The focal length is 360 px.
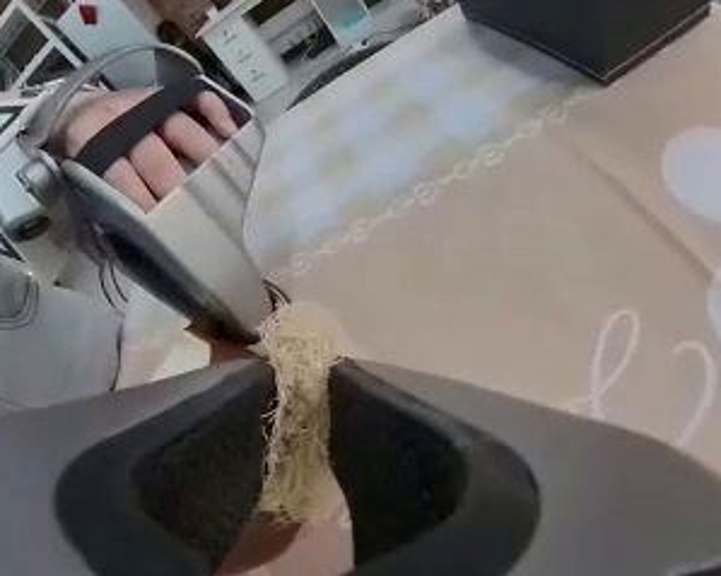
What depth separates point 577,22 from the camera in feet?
0.578

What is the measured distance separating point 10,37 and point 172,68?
364.1 cm

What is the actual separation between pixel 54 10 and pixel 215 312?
365.1 centimetres

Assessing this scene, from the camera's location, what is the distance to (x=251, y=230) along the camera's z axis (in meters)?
0.312

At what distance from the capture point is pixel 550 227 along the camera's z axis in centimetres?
18.6

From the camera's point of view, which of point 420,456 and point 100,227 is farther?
point 100,227

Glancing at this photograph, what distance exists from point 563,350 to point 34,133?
261 millimetres

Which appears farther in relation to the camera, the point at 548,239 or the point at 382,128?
the point at 382,128

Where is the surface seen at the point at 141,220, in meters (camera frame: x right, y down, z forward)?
(-0.082, -0.022, 0.120)

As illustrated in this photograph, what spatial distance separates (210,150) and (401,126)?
0.184 metres

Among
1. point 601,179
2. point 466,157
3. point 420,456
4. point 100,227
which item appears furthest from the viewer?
point 466,157

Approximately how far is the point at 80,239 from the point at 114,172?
68 millimetres

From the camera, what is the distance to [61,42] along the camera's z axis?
1.694 m

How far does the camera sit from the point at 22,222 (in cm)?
11.6

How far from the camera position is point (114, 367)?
0.984 ft

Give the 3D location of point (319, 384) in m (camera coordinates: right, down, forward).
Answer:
(-0.012, 0.029, 0.113)

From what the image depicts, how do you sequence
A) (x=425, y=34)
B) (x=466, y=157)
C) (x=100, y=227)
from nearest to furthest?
(x=100, y=227)
(x=466, y=157)
(x=425, y=34)

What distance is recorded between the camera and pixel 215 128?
16.1cm

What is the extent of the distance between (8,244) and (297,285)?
17.9 cm

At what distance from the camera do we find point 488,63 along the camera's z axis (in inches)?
10.50

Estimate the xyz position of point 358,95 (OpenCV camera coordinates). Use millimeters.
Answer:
(1, -198, 342)

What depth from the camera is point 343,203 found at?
27.3cm

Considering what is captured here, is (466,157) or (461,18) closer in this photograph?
(466,157)
